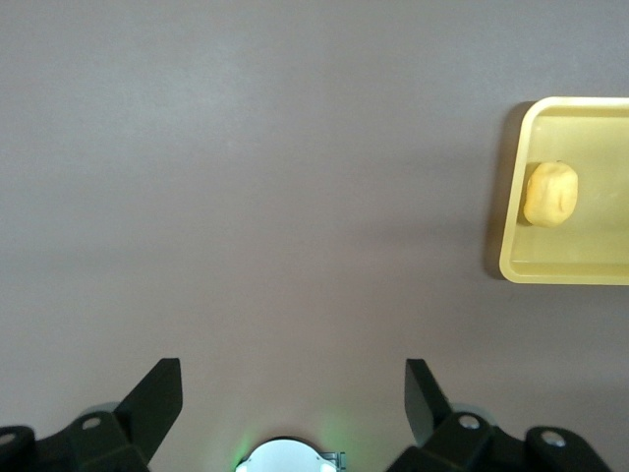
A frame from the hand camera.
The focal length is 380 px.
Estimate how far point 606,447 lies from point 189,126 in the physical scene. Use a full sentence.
The 3D distance between point 189,126 and point 606,447 comes to 87.1 cm.
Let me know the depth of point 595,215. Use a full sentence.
Looking through the camera, point 595,215 is about 55.2 cm away.
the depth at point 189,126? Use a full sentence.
In camera coordinates, point 189,126 has a depth of 53.9 cm.
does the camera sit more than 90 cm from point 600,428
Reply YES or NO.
NO
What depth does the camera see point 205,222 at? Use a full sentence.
The camera depth at point 205,222 is 57.8 cm.
